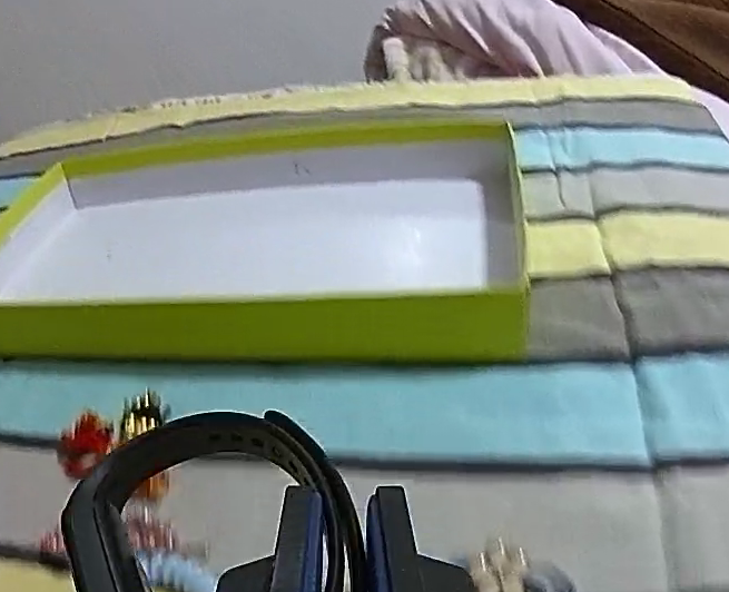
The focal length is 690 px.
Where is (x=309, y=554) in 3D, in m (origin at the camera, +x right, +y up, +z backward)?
(-0.008, -0.038, -0.096)

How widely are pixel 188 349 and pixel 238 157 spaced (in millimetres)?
154

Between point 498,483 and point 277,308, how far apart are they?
0.102 meters

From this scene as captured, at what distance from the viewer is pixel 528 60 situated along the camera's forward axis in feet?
2.053

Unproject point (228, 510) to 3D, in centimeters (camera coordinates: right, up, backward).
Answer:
(-4.4, -7.0, -21.5)

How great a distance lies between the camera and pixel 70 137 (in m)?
0.534

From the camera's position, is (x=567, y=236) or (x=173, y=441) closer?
(x=173, y=441)

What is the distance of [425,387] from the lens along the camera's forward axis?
249mm

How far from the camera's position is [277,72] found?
1414 mm

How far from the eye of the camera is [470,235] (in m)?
0.325

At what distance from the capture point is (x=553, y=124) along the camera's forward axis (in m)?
0.414

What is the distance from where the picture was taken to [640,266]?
0.283m

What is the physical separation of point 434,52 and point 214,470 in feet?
2.036

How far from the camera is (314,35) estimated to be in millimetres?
1396

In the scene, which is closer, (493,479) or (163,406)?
(493,479)

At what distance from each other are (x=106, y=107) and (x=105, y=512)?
1371 mm

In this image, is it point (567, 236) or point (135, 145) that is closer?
point (567, 236)

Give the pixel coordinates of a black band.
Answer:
[186, 470]
